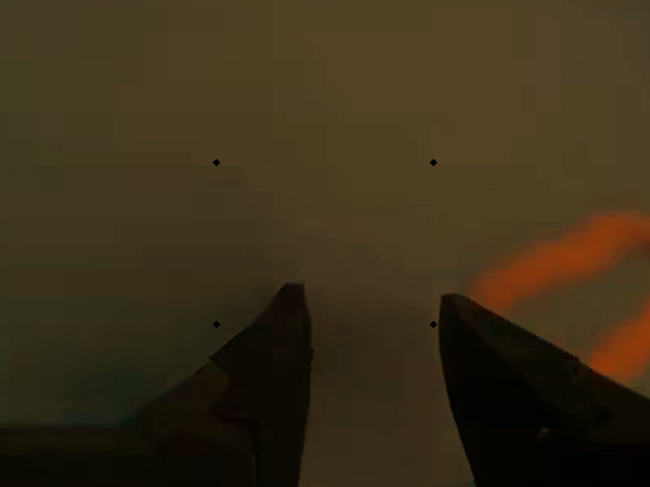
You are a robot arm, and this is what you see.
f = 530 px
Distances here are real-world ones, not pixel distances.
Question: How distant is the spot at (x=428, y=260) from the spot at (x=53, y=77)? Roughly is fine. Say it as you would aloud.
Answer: eighty-six millimetres

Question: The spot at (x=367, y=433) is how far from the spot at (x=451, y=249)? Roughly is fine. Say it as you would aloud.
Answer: forty-six millimetres

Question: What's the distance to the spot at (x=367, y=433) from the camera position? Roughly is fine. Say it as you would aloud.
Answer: one hundred twenty-one millimetres

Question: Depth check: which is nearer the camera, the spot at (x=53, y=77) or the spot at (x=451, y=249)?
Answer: the spot at (x=53, y=77)

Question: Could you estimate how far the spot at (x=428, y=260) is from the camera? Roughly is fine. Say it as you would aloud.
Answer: one hundred twenty-three millimetres

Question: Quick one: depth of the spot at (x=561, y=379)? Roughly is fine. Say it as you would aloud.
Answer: seventy millimetres

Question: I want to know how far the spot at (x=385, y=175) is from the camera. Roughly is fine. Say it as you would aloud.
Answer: one hundred nineteen millimetres

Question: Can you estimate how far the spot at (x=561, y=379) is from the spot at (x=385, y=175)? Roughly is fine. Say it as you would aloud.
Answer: sixty-two millimetres

